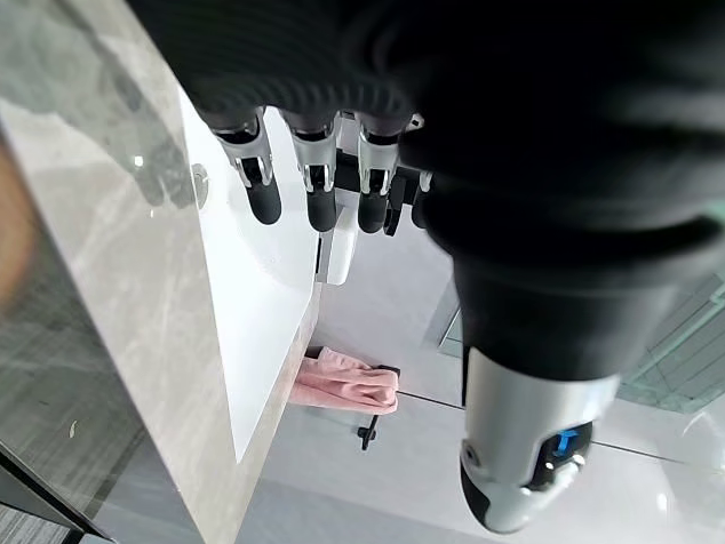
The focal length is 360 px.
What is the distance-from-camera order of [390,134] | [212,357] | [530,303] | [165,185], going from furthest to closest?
[212,357] > [165,185] > [390,134] > [530,303]

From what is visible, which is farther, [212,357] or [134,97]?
[212,357]

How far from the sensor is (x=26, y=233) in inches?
5.07

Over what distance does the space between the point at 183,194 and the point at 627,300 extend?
0.656 ft

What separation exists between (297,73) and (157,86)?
113 millimetres

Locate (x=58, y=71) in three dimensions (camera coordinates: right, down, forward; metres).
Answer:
(-0.097, -0.064, 0.121)

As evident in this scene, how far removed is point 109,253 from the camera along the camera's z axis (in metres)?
0.159

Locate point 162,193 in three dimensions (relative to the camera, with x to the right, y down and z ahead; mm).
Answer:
(-97, -37, 180)

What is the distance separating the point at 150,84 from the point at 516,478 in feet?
0.651

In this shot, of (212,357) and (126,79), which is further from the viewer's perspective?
(212,357)

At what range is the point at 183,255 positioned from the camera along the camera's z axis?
8.23 inches

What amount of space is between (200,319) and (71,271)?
0.115 m

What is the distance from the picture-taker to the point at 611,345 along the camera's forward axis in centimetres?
7.4

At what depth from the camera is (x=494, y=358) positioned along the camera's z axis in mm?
91

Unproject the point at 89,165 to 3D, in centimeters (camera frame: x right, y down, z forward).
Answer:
(-10.1, -3.9, 14.0)

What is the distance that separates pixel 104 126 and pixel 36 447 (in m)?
0.208

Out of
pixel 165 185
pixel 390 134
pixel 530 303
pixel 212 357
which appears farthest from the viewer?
pixel 212 357

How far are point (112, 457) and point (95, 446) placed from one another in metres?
0.018

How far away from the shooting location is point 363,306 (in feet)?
2.782

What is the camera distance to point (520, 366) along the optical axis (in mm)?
87

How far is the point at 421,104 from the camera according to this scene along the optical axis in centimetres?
6.4

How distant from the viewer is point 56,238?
133mm

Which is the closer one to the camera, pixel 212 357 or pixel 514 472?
pixel 514 472
